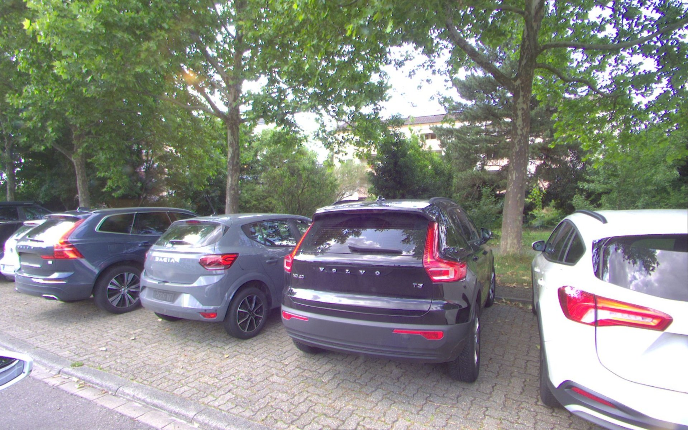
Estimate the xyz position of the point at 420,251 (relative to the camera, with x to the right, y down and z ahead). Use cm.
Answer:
(61, 23, 279)

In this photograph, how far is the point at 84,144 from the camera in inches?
704

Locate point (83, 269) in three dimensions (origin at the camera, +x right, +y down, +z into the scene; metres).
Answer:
(-3.83, 0.68, 5.17)

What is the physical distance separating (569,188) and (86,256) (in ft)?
84.0

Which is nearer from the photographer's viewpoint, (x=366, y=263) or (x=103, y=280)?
(x=366, y=263)

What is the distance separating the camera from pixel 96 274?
5.30 m

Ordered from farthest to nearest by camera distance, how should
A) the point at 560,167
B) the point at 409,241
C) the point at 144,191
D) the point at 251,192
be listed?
1. the point at 251,192
2. the point at 144,191
3. the point at 560,167
4. the point at 409,241

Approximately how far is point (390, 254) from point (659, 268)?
1.61 meters

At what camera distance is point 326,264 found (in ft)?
9.85

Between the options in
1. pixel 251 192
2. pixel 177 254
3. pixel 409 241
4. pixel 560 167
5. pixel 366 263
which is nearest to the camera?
pixel 366 263

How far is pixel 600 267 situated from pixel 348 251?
5.53ft

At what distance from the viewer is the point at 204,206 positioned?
117 ft

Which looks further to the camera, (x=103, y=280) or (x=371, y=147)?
(x=371, y=147)

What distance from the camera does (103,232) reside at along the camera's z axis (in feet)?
17.9

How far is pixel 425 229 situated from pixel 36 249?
221 inches

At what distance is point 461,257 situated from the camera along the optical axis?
2.99 meters

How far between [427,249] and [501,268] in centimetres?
590

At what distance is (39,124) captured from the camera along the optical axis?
12125 millimetres

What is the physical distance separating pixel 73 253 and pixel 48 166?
97.9ft

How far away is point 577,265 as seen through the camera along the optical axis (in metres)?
2.54

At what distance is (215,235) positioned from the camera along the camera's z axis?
416 centimetres

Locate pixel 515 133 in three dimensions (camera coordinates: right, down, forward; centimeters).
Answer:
(411, -203, 843)

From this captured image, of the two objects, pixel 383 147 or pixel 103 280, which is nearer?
pixel 103 280
